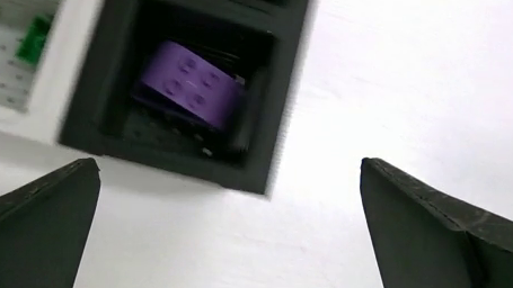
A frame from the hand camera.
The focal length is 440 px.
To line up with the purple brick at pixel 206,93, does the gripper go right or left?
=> left
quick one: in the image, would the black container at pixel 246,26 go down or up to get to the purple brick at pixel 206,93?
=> down
